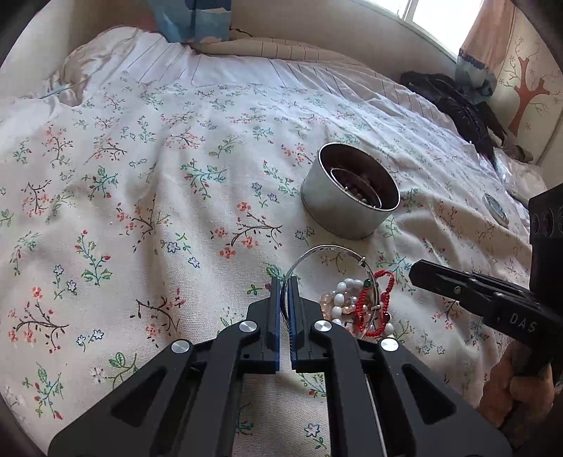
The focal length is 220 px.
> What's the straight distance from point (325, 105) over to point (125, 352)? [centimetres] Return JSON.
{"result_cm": 51.8}
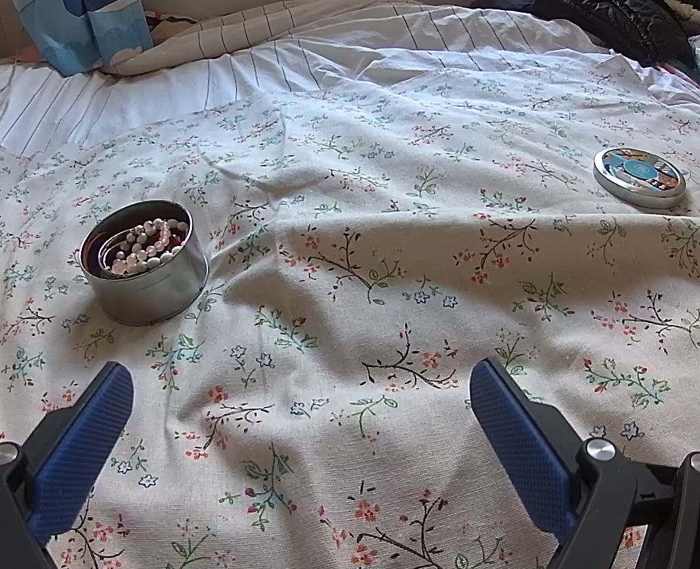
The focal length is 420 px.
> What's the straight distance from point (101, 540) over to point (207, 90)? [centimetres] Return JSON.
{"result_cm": 72.1}
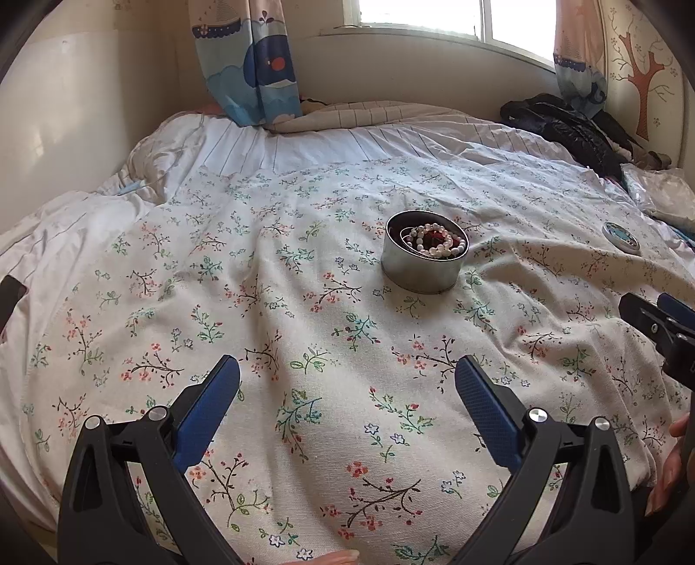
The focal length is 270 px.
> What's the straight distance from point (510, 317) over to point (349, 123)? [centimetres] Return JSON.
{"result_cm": 83.7}
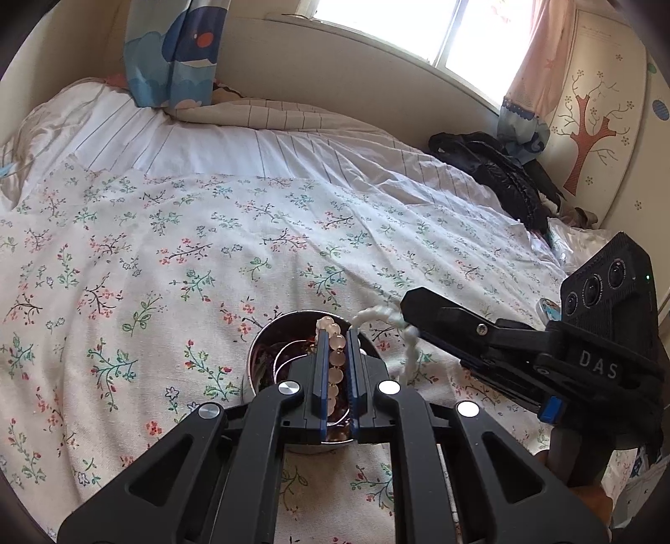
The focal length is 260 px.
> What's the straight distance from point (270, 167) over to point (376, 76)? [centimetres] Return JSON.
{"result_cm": 70.7}
